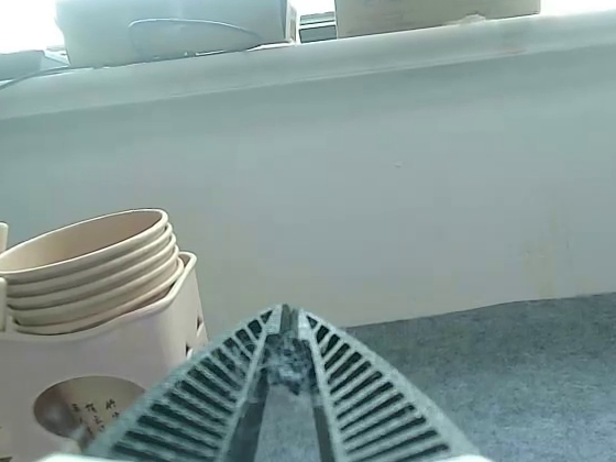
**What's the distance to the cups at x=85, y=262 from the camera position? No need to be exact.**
190 millimeters.

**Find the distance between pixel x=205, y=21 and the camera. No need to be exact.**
393 millimeters.

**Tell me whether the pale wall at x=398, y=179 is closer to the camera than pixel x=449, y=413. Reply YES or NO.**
NO.

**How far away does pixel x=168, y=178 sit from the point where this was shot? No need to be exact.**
457 millimeters.

